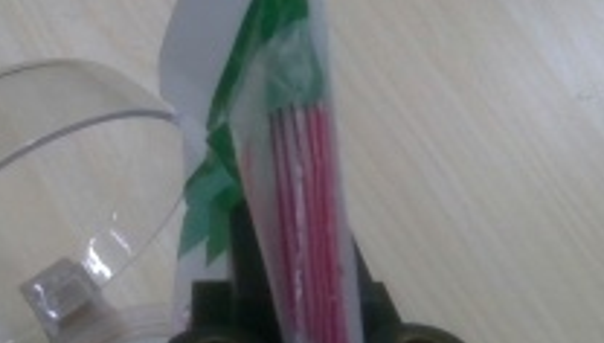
The 3D distance between pixel x=262, y=312 and pixel x=500, y=213 comes to 278 mm.
The 3D distance between pixel x=564, y=155 and pixel x=352, y=158 comes to 125 mm.
The 3D distance between pixel x=152, y=329 and pixel x=393, y=97 comes to 204 mm.
